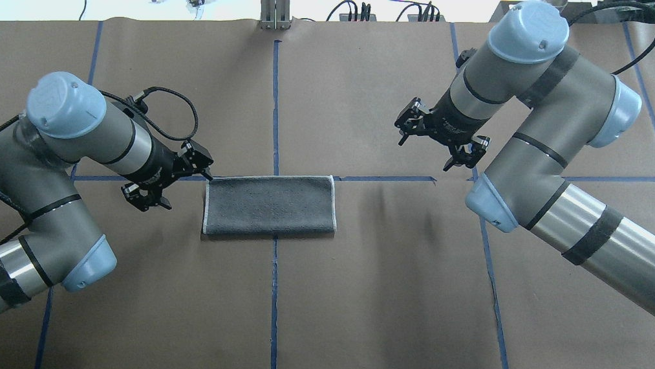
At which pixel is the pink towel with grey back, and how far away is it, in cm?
(233, 204), 86.7 cm
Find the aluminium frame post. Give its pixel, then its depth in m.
(275, 14), 0.990 m
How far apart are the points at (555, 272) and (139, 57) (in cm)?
95.3
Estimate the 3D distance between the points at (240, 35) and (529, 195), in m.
0.738
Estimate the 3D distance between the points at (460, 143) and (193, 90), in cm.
56.3
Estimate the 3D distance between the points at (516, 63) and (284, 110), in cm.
50.4
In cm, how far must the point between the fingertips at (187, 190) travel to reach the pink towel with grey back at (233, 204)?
9.5
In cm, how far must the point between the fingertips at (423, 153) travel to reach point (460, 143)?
9.2
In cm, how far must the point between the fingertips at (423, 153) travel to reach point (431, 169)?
9.7
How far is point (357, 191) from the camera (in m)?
0.889
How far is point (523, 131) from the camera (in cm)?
56.3
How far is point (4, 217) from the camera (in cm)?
86.0
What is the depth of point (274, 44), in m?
1.020
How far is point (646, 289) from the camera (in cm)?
50.7
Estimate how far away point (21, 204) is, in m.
0.563
